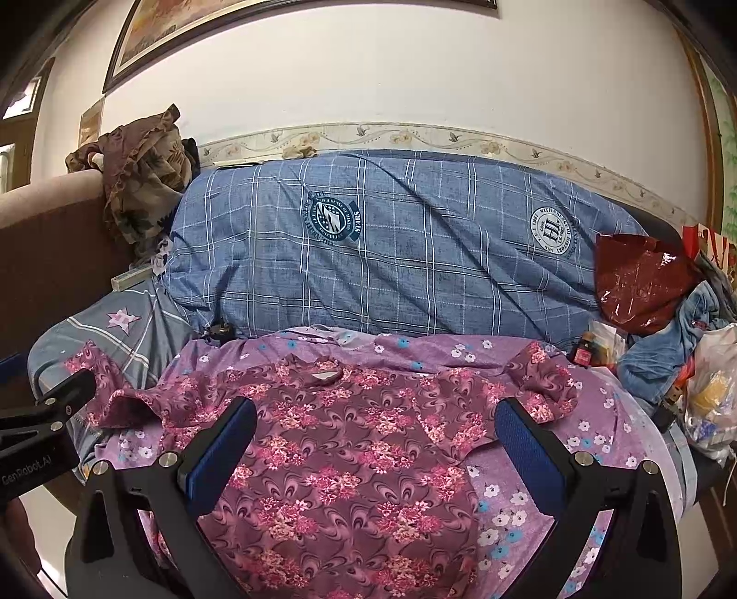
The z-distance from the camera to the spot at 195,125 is 741 millimeters.
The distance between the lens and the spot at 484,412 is 376 millimeters.
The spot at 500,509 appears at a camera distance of 269 millimeters.
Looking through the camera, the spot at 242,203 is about 627 millimeters away.
